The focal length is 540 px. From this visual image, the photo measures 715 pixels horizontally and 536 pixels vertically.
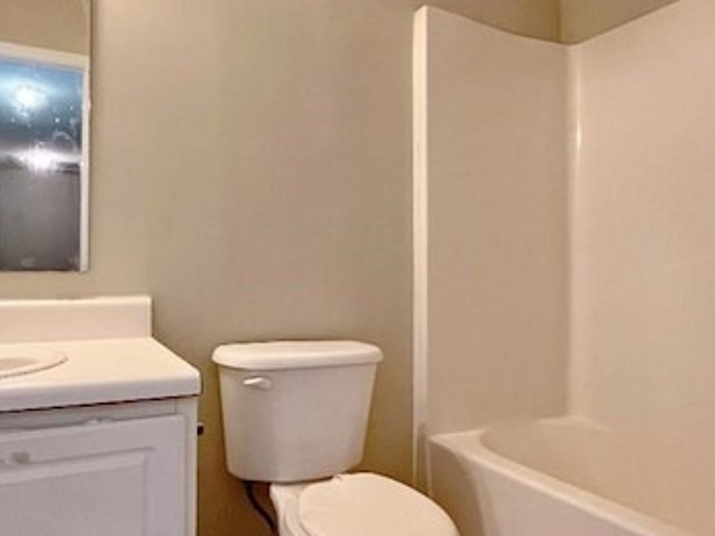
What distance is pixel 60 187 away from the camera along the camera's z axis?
4.24 feet

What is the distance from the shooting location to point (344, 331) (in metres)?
1.73

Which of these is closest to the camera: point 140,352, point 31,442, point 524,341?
point 31,442

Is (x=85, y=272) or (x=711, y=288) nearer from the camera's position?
(x=85, y=272)

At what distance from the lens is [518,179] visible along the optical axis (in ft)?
6.76

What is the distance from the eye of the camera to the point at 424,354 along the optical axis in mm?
1847

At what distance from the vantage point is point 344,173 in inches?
68.1

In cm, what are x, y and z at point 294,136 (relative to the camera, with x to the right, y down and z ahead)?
(-20, -40, 164)

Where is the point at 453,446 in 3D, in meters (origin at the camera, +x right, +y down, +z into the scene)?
(0.29, 0.56, 1.73)

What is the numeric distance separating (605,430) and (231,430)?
4.45ft

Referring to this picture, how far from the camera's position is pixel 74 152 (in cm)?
131

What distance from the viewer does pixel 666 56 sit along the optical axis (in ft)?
6.22

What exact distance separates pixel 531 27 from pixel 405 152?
823mm

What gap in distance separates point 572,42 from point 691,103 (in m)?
0.59

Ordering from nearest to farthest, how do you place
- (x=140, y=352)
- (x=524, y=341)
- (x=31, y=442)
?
1. (x=31, y=442)
2. (x=140, y=352)
3. (x=524, y=341)

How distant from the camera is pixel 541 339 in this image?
2.11 m

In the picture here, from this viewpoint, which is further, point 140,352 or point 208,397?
point 208,397

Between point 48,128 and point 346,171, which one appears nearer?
point 48,128

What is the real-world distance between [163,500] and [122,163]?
86cm

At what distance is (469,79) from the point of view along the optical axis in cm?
194

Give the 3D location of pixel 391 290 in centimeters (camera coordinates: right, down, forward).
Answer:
(10, 8, 182)

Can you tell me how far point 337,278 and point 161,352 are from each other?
681 millimetres

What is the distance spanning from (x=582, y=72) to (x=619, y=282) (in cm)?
81
